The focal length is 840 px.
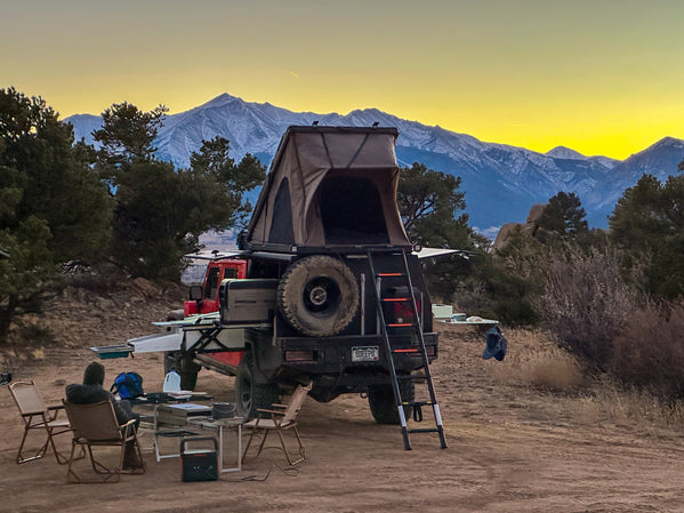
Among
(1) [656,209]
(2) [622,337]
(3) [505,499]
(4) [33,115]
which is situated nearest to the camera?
(3) [505,499]

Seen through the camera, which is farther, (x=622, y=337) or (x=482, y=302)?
(x=482, y=302)

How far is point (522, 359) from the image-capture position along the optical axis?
1673 cm

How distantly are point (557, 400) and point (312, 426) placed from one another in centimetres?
454

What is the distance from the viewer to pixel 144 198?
32.1 meters

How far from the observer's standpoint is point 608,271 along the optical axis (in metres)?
15.9

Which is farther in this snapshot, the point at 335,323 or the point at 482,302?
the point at 482,302

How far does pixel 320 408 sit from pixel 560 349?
5912 mm

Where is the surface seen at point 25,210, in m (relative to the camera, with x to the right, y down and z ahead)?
(-7.74, -1.12, 20.49)

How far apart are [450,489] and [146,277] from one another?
25.6 metres

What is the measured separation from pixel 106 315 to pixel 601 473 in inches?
826

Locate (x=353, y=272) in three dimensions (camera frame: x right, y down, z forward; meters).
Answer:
(0.14, 0.20, 10.23)

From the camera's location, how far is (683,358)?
41.1 ft

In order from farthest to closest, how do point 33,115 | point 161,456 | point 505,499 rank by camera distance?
point 33,115 → point 161,456 → point 505,499

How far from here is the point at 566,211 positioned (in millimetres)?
46431

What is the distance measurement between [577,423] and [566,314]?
403cm

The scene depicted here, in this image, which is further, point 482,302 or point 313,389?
point 482,302

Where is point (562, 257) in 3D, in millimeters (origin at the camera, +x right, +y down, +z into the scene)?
(4770, 25, 18106)

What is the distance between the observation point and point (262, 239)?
12.2m

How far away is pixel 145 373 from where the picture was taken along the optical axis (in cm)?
1725

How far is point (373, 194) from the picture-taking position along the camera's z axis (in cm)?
1109

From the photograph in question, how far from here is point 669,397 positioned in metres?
12.7

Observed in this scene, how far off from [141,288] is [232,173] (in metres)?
10.6
